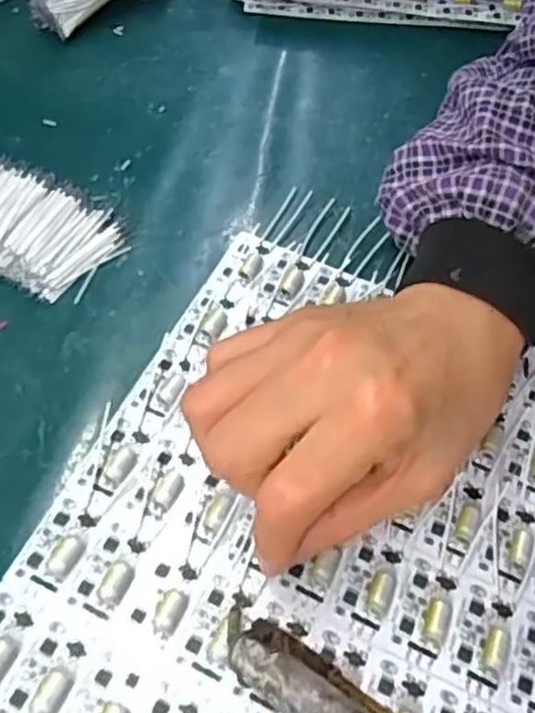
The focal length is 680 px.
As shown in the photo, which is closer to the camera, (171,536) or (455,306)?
(455,306)

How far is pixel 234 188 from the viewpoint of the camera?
1.200 feet

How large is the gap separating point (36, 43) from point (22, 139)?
8.7cm

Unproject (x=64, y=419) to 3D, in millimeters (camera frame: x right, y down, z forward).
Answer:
(-82, 22, 315)

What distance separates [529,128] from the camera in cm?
28.2

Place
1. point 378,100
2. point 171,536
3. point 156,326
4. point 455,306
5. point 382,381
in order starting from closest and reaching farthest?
1. point 382,381
2. point 455,306
3. point 171,536
4. point 156,326
5. point 378,100

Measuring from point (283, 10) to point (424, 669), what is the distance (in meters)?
0.381

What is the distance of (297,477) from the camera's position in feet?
0.750

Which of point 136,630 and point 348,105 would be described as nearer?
point 136,630

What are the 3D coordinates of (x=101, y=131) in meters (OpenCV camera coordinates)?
(-0.094, -0.129, 0.385)

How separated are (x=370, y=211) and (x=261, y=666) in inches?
8.43

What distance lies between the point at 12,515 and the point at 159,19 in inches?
12.24

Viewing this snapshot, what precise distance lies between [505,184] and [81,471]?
20.9cm

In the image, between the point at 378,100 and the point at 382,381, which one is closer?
the point at 382,381

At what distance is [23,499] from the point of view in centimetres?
30.3

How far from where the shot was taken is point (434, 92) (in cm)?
38.9

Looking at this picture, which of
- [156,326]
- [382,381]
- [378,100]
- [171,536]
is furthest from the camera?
[378,100]

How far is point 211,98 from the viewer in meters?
0.396

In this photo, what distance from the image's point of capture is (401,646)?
270 millimetres

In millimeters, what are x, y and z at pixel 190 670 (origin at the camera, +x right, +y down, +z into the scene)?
(-23, 102, 273)

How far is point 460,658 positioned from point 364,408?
4.34 inches

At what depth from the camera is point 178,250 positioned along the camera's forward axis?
1.151 ft

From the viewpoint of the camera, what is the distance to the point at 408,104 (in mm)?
386
